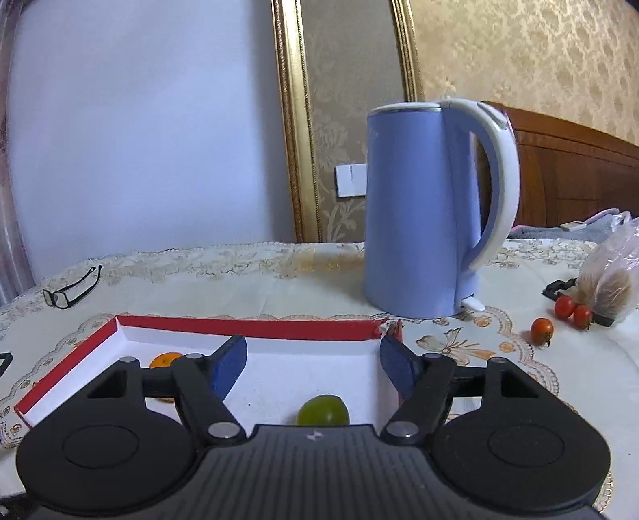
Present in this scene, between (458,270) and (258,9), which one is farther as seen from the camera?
(258,9)

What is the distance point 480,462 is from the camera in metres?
0.04

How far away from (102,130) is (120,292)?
0.73 metres

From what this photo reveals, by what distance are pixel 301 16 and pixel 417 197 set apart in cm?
76.1

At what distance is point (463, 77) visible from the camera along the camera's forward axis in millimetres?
786

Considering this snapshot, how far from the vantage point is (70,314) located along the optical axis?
1.249 ft

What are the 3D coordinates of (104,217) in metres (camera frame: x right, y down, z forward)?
(-0.765, -0.156, 0.881)

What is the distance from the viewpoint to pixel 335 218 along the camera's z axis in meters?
0.86

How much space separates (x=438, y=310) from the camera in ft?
1.02

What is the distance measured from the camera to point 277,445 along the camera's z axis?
0.166 ft

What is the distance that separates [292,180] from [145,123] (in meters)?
0.55

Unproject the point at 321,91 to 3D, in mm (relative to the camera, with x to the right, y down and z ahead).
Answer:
(8, -463, 747)

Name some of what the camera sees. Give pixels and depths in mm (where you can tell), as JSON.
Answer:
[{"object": "blue kettle", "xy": [422, 208], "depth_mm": 286}, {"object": "green fruit", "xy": [323, 411], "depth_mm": 157}, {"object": "orange", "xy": [165, 359]}, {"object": "box", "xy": [252, 324], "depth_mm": 277}, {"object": "plastic bag", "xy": [614, 273]}]

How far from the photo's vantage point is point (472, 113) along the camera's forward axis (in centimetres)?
22.4

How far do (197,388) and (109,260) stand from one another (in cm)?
77.5

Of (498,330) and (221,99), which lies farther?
(221,99)

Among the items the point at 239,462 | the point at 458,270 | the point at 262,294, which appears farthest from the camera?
the point at 262,294

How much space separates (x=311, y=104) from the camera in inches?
29.77
